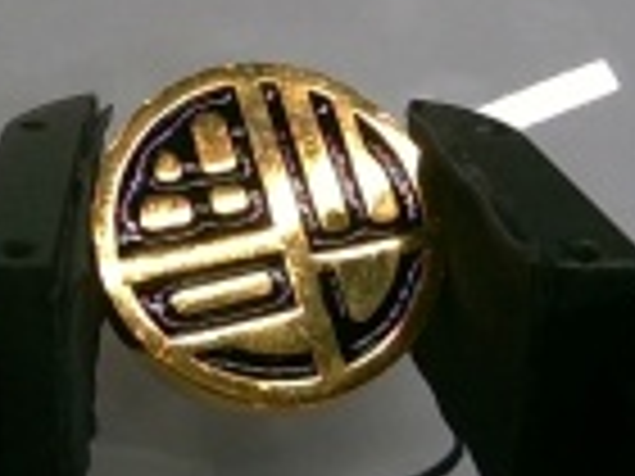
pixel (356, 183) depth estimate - 9.5 cm
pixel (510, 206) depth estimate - 8.4 cm
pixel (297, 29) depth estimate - 13.9 cm
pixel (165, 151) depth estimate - 9.4 cm
